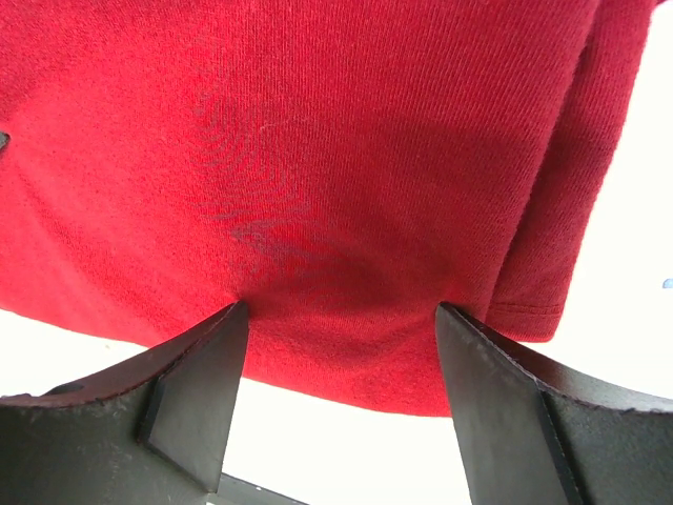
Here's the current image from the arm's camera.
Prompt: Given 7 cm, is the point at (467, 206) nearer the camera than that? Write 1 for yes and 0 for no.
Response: 0

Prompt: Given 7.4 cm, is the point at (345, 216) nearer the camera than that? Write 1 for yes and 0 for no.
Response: 0

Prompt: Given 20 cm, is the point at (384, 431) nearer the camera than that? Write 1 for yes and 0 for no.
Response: 0

